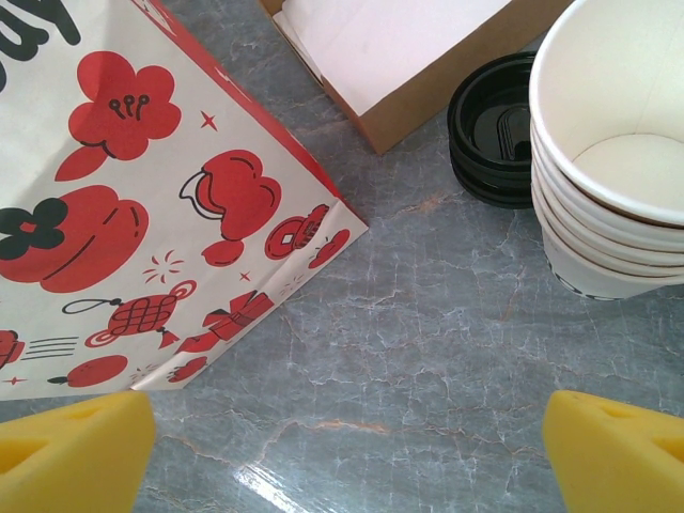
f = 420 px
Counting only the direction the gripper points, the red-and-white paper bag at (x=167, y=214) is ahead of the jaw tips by 4.5 in.
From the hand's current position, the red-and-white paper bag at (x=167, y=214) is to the left.
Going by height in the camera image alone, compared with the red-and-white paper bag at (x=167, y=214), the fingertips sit lower.
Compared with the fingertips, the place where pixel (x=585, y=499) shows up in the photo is lower.
